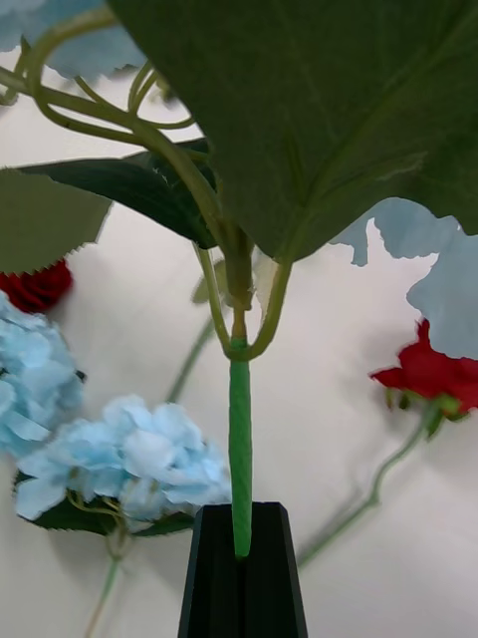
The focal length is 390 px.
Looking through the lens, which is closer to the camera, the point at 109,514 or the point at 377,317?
the point at 109,514

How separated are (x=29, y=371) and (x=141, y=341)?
0.106 m

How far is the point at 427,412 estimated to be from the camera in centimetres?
28.1

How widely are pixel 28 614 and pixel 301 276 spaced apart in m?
0.379

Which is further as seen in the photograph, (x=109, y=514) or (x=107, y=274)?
(x=107, y=274)

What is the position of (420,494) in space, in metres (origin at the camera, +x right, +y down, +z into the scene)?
(0.137, 0.129, 0.286)

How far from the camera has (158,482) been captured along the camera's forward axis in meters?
0.274

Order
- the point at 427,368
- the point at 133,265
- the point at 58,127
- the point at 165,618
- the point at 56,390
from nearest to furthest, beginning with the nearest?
the point at 427,368
the point at 165,618
the point at 56,390
the point at 133,265
the point at 58,127

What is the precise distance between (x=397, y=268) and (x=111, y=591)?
0.369 metres

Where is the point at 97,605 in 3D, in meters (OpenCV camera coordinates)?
(-0.112, 0.233, 0.315)

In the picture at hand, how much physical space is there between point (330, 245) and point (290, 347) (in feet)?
0.360

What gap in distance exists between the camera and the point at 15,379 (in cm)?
33.4

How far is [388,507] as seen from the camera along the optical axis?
0.945 feet

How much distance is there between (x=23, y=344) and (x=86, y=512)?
15.4cm

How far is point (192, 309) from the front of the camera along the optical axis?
0.395 meters

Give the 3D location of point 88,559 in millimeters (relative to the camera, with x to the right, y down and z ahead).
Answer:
(-125, 204, 331)

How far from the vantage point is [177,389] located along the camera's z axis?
14.45 inches

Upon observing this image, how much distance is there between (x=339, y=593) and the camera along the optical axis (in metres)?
0.276

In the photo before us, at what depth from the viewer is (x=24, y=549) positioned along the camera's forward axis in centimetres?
34.9

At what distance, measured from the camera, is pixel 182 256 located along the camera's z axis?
1.390 feet

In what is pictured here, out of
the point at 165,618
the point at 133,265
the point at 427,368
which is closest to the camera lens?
the point at 427,368

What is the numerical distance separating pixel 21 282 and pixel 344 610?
0.395 metres
